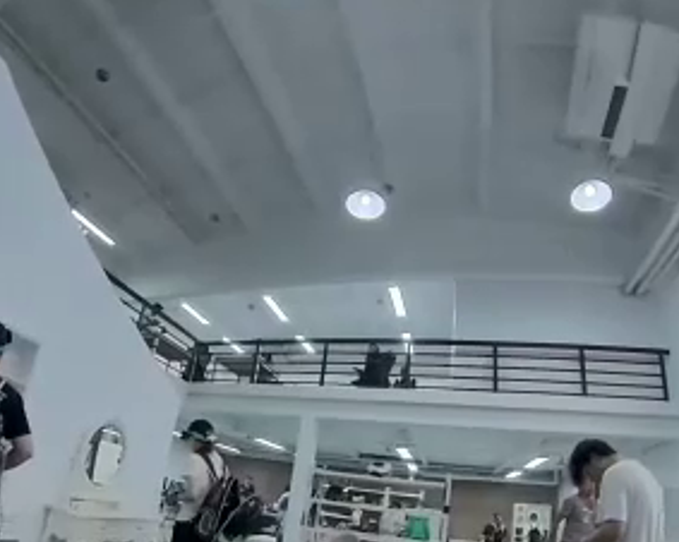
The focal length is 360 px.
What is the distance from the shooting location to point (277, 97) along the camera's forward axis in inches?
214.52

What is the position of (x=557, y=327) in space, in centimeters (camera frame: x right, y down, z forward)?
(348.7, 71.6, 531.9)

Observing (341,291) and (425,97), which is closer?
(425,97)

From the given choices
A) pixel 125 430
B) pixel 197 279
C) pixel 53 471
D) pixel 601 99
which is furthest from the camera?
pixel 197 279

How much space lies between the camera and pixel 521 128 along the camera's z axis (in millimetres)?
4986

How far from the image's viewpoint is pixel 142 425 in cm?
320.2

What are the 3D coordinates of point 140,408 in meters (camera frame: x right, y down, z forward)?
(-2.053, 1.290, 3.219)

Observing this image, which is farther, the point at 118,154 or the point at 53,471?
the point at 118,154

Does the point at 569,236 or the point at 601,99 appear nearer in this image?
the point at 601,99

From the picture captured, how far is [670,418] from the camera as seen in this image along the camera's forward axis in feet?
11.990

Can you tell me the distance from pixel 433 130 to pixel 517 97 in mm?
1238

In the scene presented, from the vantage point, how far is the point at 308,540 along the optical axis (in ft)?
13.208

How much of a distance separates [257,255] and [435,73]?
14.761 ft

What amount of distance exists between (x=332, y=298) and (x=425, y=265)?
8.894 feet

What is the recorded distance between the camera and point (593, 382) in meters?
4.467

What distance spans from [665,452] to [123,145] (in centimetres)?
1003.1

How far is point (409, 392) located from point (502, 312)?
2.273 meters

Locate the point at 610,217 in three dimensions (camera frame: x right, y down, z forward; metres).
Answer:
(4.435, -1.170, 5.496)

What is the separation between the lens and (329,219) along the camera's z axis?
7.158 m

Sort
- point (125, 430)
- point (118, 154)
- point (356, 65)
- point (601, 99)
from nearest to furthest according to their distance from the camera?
point (125, 430) → point (601, 99) → point (356, 65) → point (118, 154)

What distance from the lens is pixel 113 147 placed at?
6.001 m

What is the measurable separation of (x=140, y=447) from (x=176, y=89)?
513.1 centimetres

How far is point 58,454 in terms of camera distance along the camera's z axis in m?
2.217
